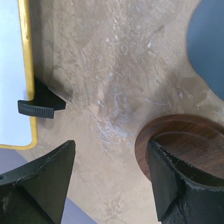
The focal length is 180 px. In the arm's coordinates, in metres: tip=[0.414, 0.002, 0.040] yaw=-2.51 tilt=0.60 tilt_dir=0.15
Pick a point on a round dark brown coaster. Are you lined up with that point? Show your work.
Round dark brown coaster: at (203, 150)
Where the gripper would land, going straight down: (126, 128)
Offset right in the image ≈ 0.065 m
Offset up in the image ≈ 0.012 m (measured parallel to the ground, though from here the point appears below the landing spot)
Image right, in the arm's axes = (cos(yaw), sin(yaw)) = (cos(-2.51), sin(-2.51)) = (-0.807, -0.590)
Image up, in the arm's axes = (-sin(yaw), cos(yaw)) = (0.590, -0.807)
Move = offset right · image right + offset up · image up = 0.065 · (-0.807, -0.590) + 0.012 · (0.590, -0.807) = (-0.045, -0.048) m
Goal = tip + move = (0.414, 0.002) + (-0.045, -0.048) = (0.369, -0.046) m
Length of the move = √((-0.045)² + (-0.048)²) = 0.066 m
Lined up (within 0.02 m)? 0.066 ≥ 0.02, so no
